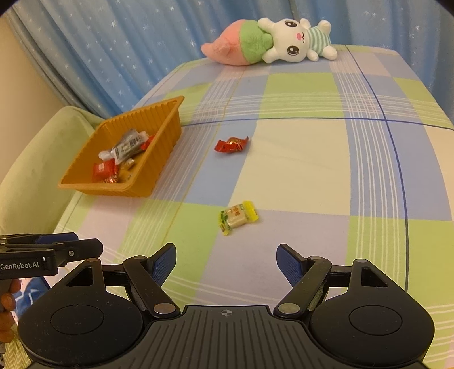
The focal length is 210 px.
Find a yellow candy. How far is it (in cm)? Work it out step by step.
Location: (237, 217)
Edge pixels: (219, 225), (255, 208)
Size in the image = √((255 - 219)² + (225 - 208)²) = 40 px
Real size ≈ 4.7 cm
Depth = focal length × real size / size in the image = 210 × 4.7 / 40 = 24.7 cm
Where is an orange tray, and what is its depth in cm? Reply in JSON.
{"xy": [159, 167], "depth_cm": 33.9}
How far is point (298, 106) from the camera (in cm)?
33.4
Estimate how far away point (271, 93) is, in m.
0.383
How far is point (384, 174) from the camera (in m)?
0.212
